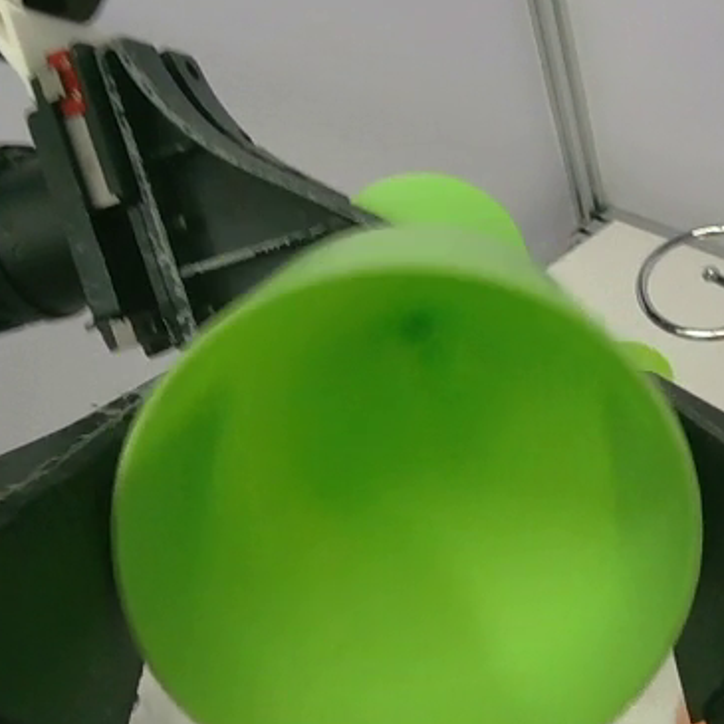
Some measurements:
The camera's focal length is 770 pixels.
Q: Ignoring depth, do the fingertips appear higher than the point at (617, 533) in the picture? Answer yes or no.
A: yes
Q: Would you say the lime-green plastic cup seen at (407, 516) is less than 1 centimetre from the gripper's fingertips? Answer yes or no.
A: no
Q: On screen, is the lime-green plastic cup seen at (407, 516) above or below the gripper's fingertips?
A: below
